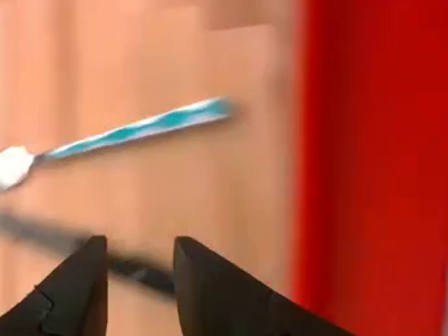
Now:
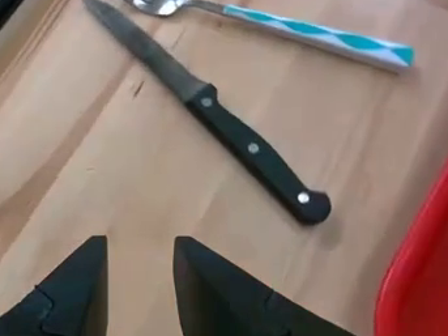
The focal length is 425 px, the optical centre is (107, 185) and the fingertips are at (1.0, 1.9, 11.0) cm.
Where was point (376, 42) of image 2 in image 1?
[190, 110]
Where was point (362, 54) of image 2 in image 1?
[183, 131]
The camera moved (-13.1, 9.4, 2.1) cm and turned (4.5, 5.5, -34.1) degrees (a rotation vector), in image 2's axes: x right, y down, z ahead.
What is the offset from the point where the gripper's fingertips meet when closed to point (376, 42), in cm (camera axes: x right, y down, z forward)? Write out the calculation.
Match in image 1: (190, 110)
Lens distortion: small
With the camera's turn undone = (190, 110) rotated by (-4.5, -5.5, 34.1) degrees = (168, 189)
Parallax in x = 168 - 376 = -208 px
Pixels from centre = 168 - 107 = 61 px
Depth = (focal length * move right - pixels from centre * move ahead) / parallax = (425 * (-13.1) - 61 * 2.1) / (-208) = (-5567.5 - 128.1) / (-208) = -5695.6 / (-208) = 27.4 cm
Right of the camera: about 17.6 cm
Down from the camera: about -9.3 cm
From the fingertips = (right, down, depth) - fingertips = (17.6, -9.3, 27.4) - (1.0, 1.9, 11.0) = (16.6, -11.2, 16.4) cm
Between the fingers? no
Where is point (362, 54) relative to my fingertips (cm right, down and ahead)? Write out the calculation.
Match in image 1: (183, 131)
Lens distortion: small
With the camera's turn undone = (183, 131) rotated by (-4.5, -5.5, 34.1) degrees = (151, 202)
Parallax in x = 151 - 362 = -211 px
Pixels from centre = 151 - 107 = 44 px
Depth = (focal length * move right - pixels from centre * move ahead) / parallax = (425 * (-13.1) - 44 * 2.1) / (-211) = (-5567.5 - 92.4) / (-211) = -5659.9 / (-211) = 26.8 cm
Right of the camera: about 16.3 cm
Down from the camera: about -8.4 cm
From the fingertips = (right, down, depth) - fingertips = (16.3, -8.4, 26.8) - (1.0, 1.9, 11.0) = (15.3, -10.3, 15.8) cm
Between the fingers? no
